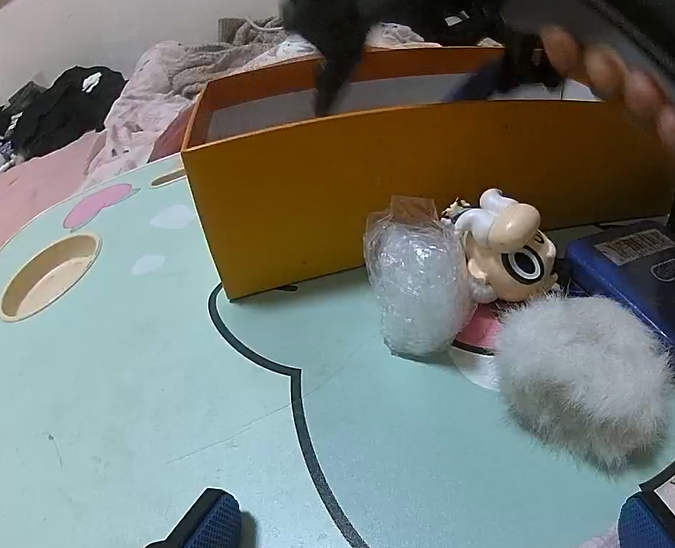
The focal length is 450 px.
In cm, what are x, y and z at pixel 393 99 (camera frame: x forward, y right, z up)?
(25.3, 2.8, 10.5)

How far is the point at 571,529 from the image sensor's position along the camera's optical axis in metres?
0.099

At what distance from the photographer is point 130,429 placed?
0.141 metres

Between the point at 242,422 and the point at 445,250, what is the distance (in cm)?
8.8

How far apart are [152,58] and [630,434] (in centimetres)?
120.2

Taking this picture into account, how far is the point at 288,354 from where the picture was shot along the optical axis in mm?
162

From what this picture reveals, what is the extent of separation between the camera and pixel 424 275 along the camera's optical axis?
0.477 feet

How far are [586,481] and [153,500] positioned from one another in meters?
0.135

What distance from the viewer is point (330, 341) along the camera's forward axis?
6.52 inches

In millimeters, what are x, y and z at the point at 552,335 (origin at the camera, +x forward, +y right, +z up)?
(121, 63, -17)

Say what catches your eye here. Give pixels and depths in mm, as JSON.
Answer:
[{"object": "blue case", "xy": [657, 280], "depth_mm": 141}, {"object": "orange box", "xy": [431, 185], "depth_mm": 180}, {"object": "white fur ball", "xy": [584, 378], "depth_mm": 111}, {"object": "mint table", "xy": [102, 389], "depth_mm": 157}]

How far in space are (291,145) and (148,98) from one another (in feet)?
3.114

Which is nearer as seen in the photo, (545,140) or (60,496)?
(60,496)

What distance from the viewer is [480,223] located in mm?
153

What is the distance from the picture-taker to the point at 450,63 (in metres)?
0.250

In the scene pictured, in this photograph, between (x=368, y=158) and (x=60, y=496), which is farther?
(x=368, y=158)

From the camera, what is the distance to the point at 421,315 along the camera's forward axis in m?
0.146
